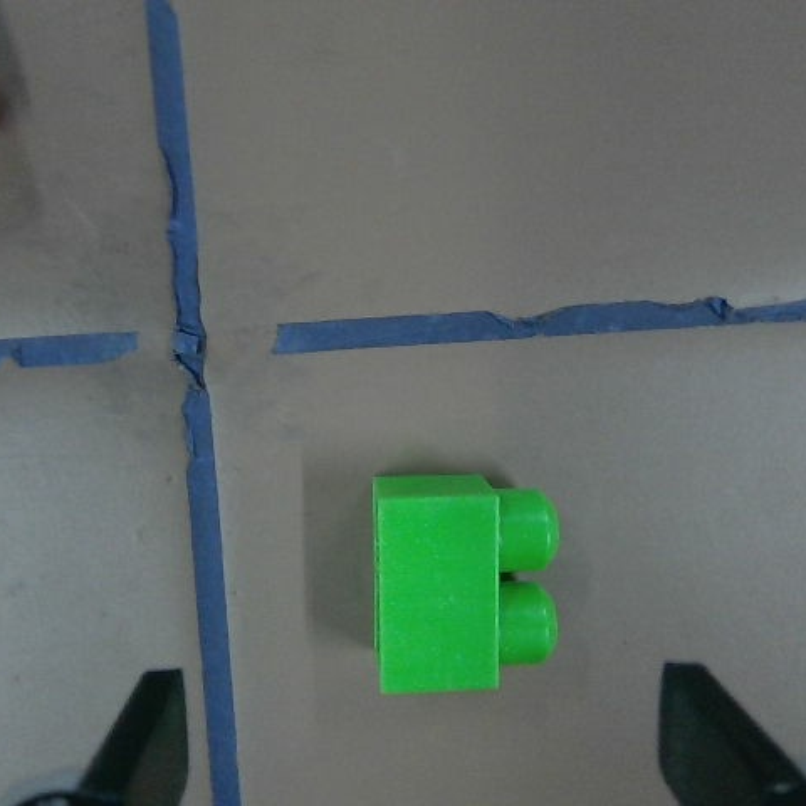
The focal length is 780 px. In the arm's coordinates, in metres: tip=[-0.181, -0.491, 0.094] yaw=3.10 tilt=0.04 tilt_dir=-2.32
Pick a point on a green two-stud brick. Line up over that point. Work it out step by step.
Green two-stud brick: at (442, 581)
Where the gripper would land: (394, 570)
Gap right in the image ≈ 0.014 m
Gap up in the image ≈ -0.003 m
Image right, in the arm's axes = (cos(yaw), sin(yaw)) = (cos(3.10), sin(3.10)) = (-0.999, 0.042)
Image up, in the arm's axes = (-sin(yaw), cos(yaw)) = (-0.042, -0.999)
Move = gap right × image right + gap up × image up = 0.014 × (-0.999, 0.042) + (-0.003) × (-0.042, -0.999) = (-0.014, 0.004) m
New position = tip + move = (-0.181, -0.491) + (-0.014, 0.004) = (-0.195, -0.487) m
Length of the move = √((-0.014)² + 0.004²) = 0.015 m
Lined up before the move (within 0.02 m)? 0.015 < 0.02, so yes
